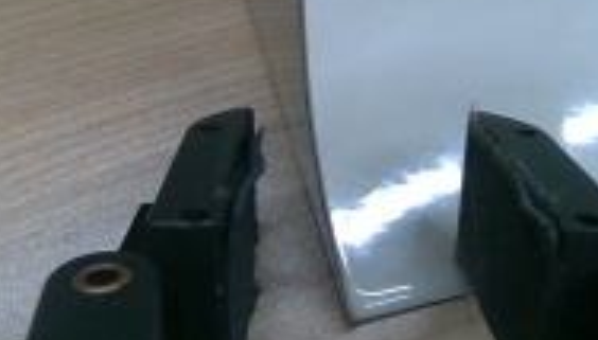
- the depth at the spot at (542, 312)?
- Along the camera's viewing axis, the spot at (542, 312) is 7.3 cm out.
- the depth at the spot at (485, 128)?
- Along the camera's viewing axis, the spot at (485, 128) is 9.0 cm out.
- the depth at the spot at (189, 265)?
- Along the camera's viewing axis, the spot at (189, 265) is 7.1 cm out.
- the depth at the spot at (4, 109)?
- Along the camera's viewing axis, the spot at (4, 109) is 12.0 cm out.
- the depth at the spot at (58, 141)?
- Along the camera's viewing axis, the spot at (58, 141) is 11.8 cm out.
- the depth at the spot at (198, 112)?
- Along the camera's viewing axis, the spot at (198, 112) is 12.3 cm out.
